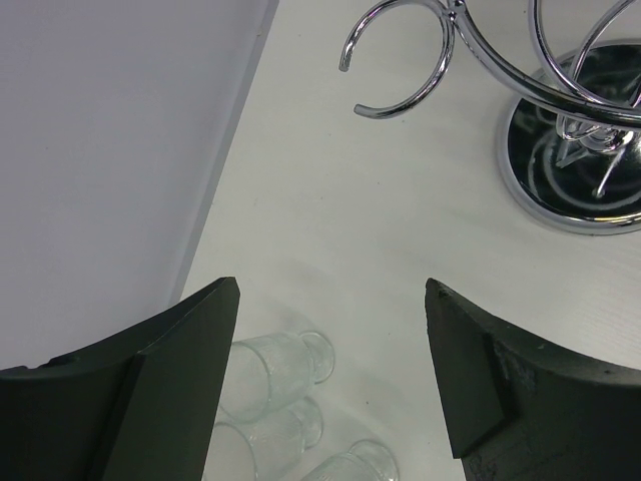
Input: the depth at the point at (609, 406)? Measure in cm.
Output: 5.0 cm
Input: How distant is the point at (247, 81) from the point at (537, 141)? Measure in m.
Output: 0.366 m
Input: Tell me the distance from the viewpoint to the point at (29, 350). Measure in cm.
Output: 44.0 cm
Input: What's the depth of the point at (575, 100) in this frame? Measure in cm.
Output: 11.0 cm
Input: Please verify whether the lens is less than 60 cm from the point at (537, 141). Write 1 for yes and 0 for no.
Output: 1
